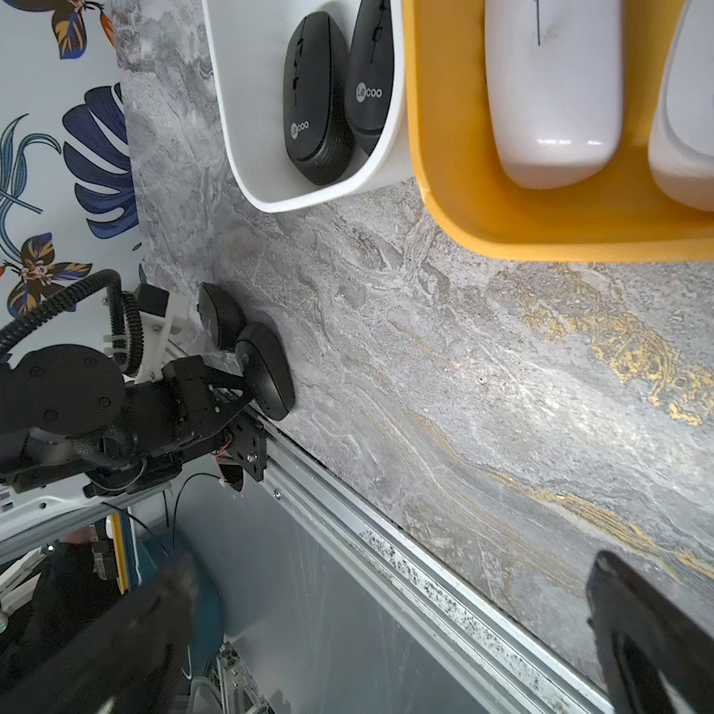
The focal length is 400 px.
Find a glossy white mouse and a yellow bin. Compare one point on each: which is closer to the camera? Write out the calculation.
Glossy white mouse: at (554, 78), depth ≈ 15.8 cm
Yellow bin: at (515, 221), depth ≈ 18.0 cm
Depths: 15.8 < 18.0
Closer to the camera: glossy white mouse
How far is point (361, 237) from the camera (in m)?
0.29
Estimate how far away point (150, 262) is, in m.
0.60
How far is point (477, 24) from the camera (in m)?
0.18
